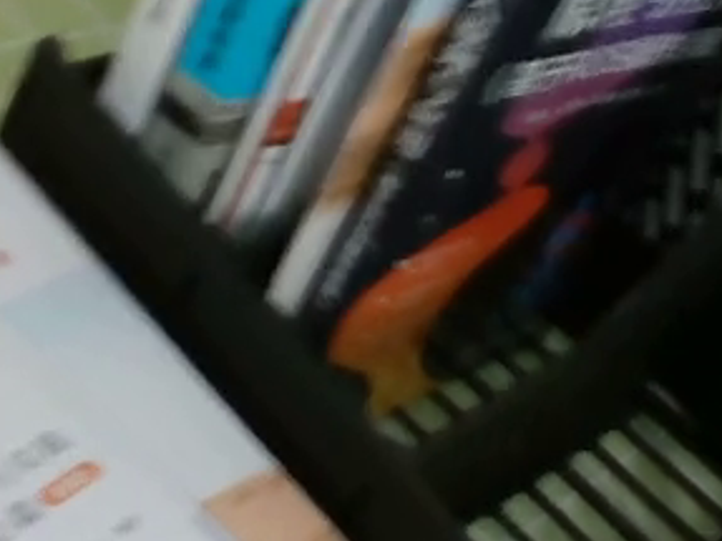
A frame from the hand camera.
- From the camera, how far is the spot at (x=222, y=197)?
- It's about 47.1 cm away.
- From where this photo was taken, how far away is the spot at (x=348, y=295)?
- Roughly 48.7 cm from the viewpoint.
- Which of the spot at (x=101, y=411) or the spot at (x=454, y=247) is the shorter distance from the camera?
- Pretty sure it's the spot at (x=101, y=411).
